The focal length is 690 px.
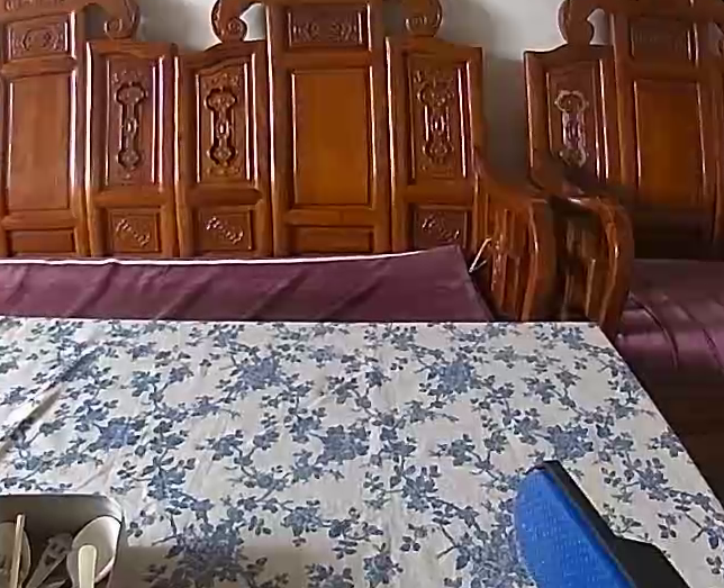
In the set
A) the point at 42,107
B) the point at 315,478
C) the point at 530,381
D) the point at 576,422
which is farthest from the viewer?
the point at 42,107

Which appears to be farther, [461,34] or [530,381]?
[461,34]

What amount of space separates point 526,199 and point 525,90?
0.623 meters

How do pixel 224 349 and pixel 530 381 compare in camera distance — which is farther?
pixel 224 349

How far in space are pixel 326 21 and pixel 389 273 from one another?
1.927ft

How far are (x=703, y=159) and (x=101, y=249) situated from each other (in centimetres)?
146.5

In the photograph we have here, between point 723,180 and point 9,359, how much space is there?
1.561 m

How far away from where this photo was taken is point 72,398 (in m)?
0.730

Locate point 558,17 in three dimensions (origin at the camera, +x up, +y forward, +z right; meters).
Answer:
(0.641, 1.508, 0.485)

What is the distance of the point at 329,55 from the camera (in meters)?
1.495

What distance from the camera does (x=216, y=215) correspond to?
1.543 metres

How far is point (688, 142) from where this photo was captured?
1510mm

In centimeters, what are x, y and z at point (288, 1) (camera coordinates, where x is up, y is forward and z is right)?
(65.9, 146.3, -14.9)

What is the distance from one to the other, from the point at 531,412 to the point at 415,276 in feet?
2.276

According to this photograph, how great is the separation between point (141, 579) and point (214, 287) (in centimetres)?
89.6

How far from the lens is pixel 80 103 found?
1503 mm

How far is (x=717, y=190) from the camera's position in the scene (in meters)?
1.518

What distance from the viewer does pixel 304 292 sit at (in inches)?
52.03

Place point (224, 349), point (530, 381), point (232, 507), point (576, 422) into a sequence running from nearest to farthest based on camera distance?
1. point (232, 507)
2. point (576, 422)
3. point (530, 381)
4. point (224, 349)

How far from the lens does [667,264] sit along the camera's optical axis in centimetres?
146.5

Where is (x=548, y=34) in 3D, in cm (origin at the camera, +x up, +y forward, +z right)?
(60.1, 152.2, 45.8)

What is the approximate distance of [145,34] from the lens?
152.2cm

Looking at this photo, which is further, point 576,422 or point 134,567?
point 576,422
